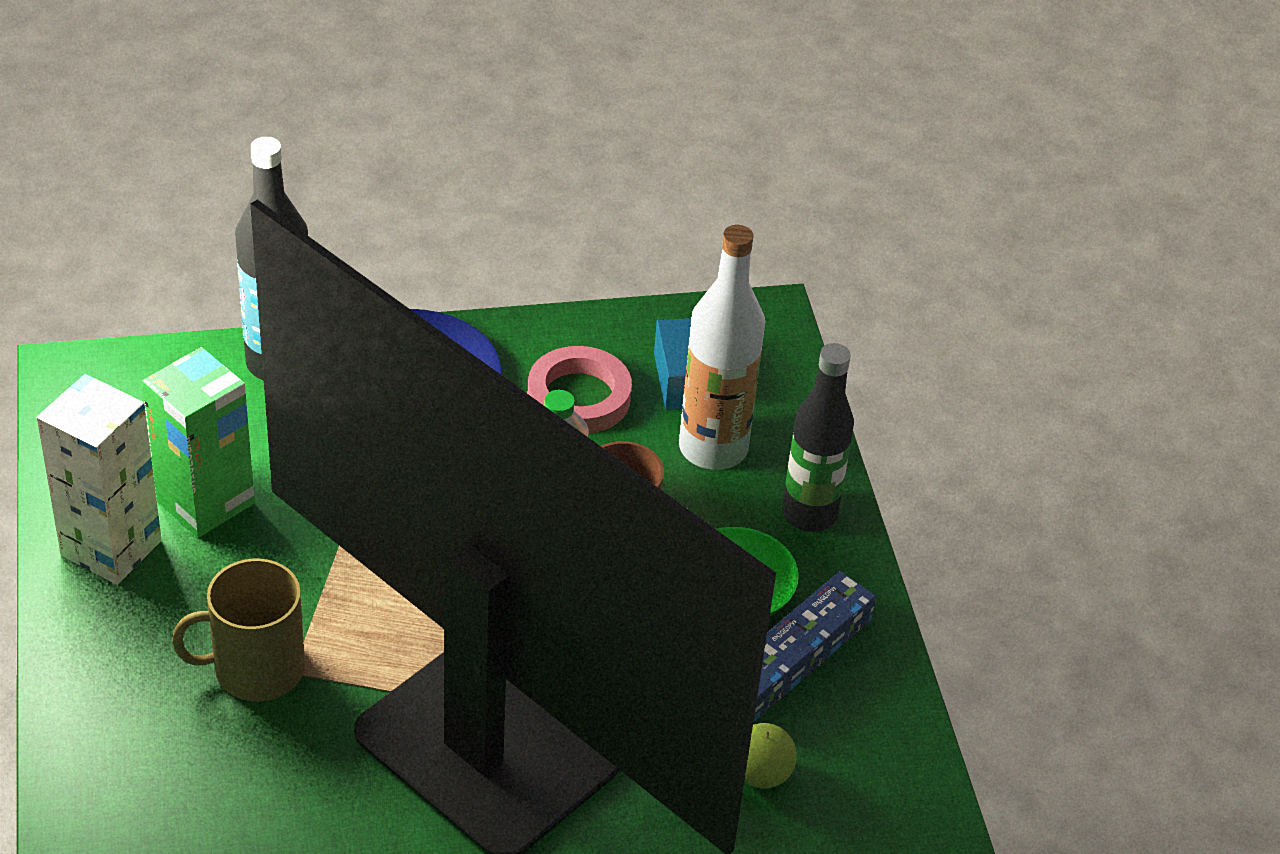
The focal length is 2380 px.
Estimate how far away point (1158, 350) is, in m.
3.956
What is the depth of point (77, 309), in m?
3.871
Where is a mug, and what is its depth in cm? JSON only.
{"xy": [251, 649], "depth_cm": 224.2}
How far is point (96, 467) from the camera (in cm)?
227.2
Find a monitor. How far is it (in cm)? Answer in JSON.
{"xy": [507, 568], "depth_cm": 206.0}
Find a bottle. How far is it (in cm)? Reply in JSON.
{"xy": [723, 362], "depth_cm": 244.1}
